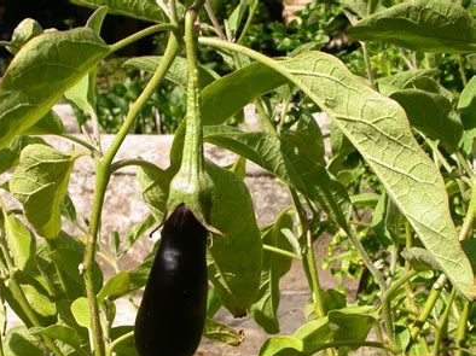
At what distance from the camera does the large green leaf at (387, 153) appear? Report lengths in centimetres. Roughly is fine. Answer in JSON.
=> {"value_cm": 104}
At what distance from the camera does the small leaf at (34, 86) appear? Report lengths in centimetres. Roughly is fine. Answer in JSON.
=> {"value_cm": 103}
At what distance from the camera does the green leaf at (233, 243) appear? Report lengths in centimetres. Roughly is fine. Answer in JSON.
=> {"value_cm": 122}
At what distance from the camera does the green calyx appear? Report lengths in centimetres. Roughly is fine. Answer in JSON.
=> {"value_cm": 102}
